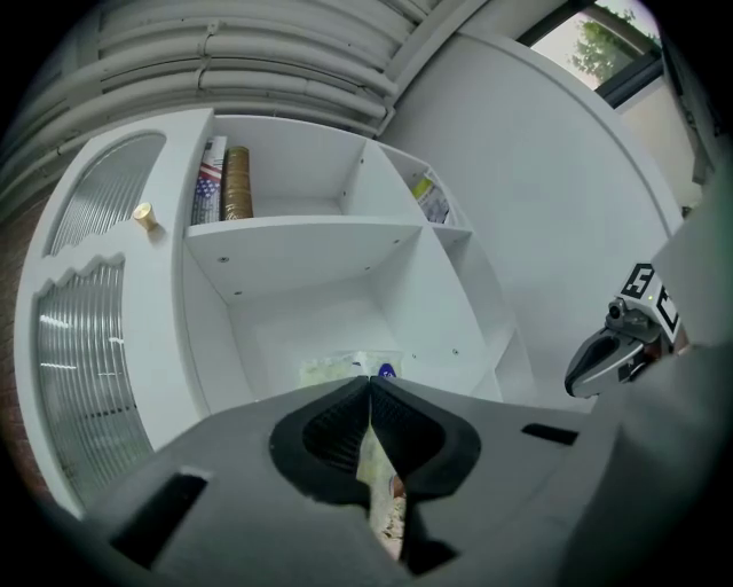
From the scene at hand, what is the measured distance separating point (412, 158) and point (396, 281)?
44.5 centimetres

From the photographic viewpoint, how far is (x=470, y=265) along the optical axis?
52.7 cm

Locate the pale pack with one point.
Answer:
(344,369)

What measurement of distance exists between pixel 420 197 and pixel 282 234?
572mm

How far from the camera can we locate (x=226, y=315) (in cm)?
27.6

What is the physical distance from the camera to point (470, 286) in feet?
1.778

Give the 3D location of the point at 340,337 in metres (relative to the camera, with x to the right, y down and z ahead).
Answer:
(-0.063, 0.111, 0.420)

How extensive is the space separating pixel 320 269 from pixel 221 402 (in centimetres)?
28.1

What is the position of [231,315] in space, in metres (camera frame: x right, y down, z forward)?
(-0.284, 0.049, 0.311)

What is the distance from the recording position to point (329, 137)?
13.60 inches

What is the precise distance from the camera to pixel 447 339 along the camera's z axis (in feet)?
1.154

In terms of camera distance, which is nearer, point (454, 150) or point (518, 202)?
point (518, 202)

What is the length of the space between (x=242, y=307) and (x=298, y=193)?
0.381 metres

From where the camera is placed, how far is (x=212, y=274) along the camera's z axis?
198 millimetres

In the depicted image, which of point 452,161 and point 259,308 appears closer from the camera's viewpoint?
point 259,308

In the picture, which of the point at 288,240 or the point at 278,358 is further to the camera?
the point at 278,358

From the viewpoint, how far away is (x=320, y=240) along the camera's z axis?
24.9 cm

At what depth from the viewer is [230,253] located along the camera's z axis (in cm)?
18.3
